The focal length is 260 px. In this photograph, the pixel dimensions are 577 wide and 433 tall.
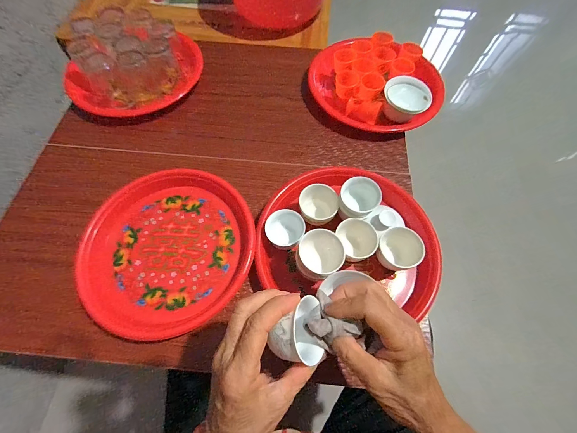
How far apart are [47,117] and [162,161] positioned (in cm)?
43.7

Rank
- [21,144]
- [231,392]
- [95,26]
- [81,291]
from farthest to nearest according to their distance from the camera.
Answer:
[21,144] > [95,26] > [81,291] > [231,392]

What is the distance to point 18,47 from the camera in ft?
1.869

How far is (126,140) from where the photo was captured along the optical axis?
468mm

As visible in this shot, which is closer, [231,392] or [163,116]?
[231,392]

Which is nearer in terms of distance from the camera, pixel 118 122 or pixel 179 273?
pixel 179 273

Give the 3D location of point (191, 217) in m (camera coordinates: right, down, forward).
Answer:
(-0.150, 0.002, 0.405)

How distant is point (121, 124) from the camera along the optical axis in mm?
488

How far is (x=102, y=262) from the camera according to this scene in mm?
367

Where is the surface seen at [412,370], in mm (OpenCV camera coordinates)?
(93, 116, 197)

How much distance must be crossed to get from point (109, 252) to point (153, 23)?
43.3cm

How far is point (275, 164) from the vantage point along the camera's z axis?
0.455m

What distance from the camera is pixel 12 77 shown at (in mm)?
564

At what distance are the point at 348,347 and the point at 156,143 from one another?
1.479ft

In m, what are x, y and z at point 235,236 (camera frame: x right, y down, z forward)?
(-0.079, 0.030, 0.389)

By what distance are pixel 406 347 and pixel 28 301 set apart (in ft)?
1.517

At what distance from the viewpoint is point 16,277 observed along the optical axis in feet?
1.197

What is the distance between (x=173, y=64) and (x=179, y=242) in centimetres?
37.3

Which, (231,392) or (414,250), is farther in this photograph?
(414,250)

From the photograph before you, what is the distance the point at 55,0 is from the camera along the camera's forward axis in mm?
650

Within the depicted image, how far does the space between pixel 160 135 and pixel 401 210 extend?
0.438m

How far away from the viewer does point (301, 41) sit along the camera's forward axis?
25.92 inches

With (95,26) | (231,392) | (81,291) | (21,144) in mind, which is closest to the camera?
(231,392)
